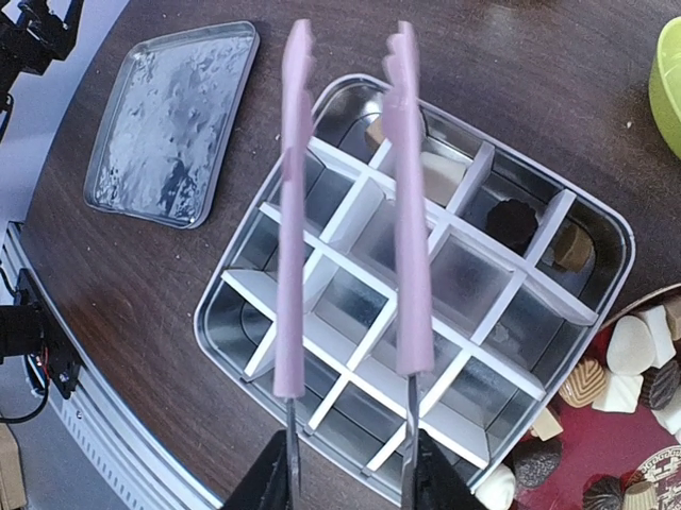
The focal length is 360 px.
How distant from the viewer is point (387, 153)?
177 millimetres

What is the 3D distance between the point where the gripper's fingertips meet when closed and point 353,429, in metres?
0.130

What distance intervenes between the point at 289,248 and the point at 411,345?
3.8 cm

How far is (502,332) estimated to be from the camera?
0.193 metres

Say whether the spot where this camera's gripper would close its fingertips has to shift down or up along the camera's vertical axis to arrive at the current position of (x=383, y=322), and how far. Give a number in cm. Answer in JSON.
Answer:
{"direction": "up", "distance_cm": 2.1}

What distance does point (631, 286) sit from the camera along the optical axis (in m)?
0.175

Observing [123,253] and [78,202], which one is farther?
[78,202]

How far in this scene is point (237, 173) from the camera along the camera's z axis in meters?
0.263

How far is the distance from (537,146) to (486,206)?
0.054 metres

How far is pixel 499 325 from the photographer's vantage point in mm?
194

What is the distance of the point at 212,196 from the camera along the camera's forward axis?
25.8 cm

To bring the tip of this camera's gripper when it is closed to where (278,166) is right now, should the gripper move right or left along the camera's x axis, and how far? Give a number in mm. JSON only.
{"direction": "left", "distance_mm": 38}

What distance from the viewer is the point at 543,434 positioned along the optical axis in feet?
0.545

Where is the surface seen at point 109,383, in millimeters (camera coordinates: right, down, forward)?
(-243, 134, 298)

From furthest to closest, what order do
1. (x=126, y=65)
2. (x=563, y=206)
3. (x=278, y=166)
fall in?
(x=126, y=65)
(x=278, y=166)
(x=563, y=206)

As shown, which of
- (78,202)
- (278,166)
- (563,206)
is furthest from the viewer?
(78,202)

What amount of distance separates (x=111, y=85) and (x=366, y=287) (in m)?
0.387

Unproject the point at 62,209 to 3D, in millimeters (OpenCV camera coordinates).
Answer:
(-349, -52, 347)

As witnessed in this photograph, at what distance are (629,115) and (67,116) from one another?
61.1 centimetres

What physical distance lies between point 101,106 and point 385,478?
1.523 feet

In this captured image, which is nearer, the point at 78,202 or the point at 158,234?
the point at 158,234

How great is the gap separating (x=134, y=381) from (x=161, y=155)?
212 millimetres

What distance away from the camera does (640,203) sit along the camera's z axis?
0.576 ft

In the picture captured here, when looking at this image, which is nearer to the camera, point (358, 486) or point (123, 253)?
point (358, 486)

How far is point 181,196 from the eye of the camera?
27.5 centimetres

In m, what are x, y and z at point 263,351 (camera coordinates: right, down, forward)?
(-0.045, 0.054, 0.189)

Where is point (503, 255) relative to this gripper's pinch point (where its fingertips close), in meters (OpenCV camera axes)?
(0.071, -0.053, 0.063)
